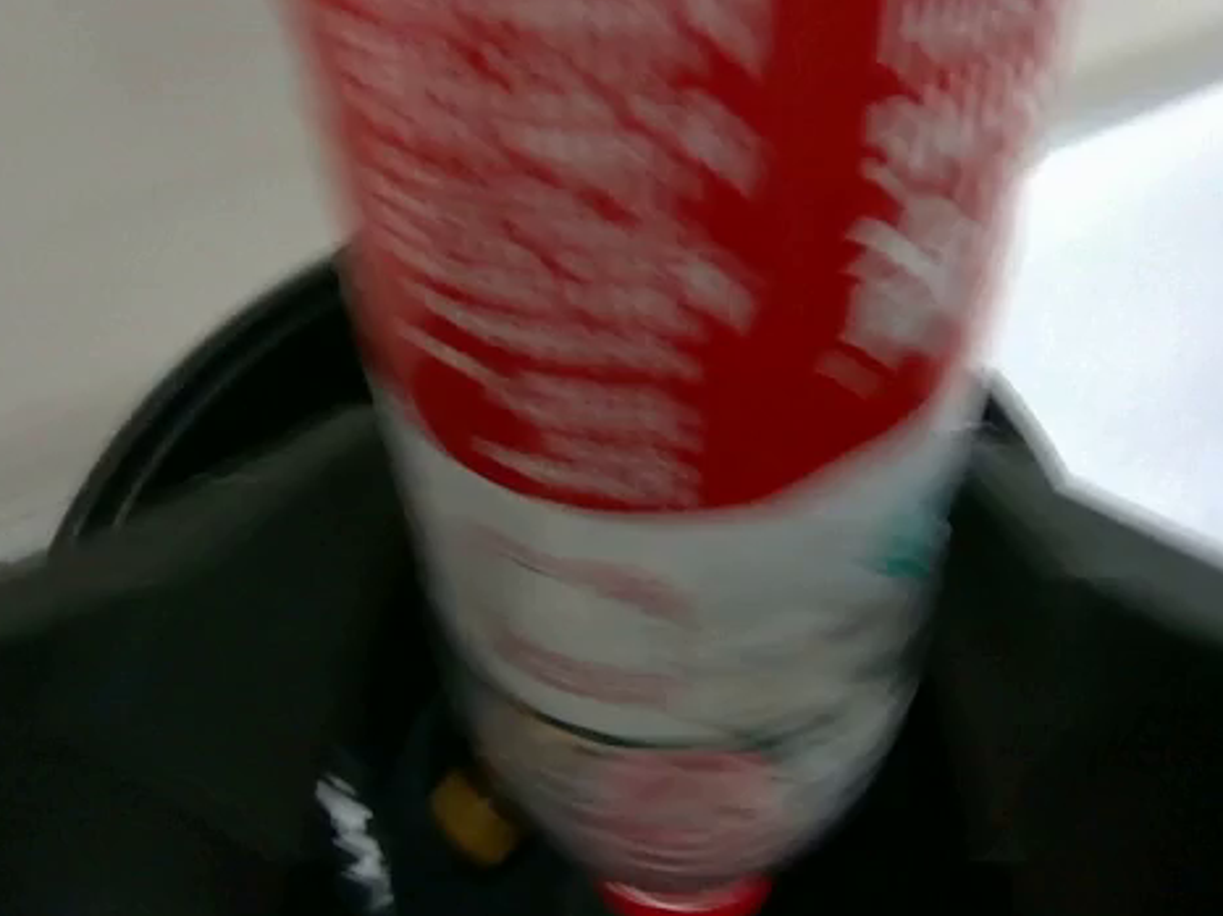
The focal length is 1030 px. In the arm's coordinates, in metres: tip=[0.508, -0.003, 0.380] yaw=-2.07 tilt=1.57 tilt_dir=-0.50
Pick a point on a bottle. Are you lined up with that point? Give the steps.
Bottle: pixel (675, 200)
Where the gripper would land if lowered straight down: (655, 896)
Gap right in the image ≈ 0.001 m
Gap up in the image ≈ -0.028 m (as if seen from straight overhead; perspective puts the point's pixel above the landing spot)
Image right, in the arm's axes = (cos(yaw), sin(yaw)) = (cos(-2.07), sin(-2.07)) = (-0.479, -0.878)
Image up, in the arm's axes = (-sin(yaw), cos(yaw)) = (0.878, -0.479)
Move = gap right × image right + gap up × image up = 0.001 × (-0.479, -0.878) + (-0.028) × (0.878, -0.479) = (-0.025, 0.013) m
Target = tip + move = (0.508, -0.003) + (-0.025, 0.013) = (0.483, 0.010) m
Length of the move = √((-0.025)² + 0.013²) = 0.028 m
Lined up (within 0.02 m)? 0.028 ≥ 0.02, so no
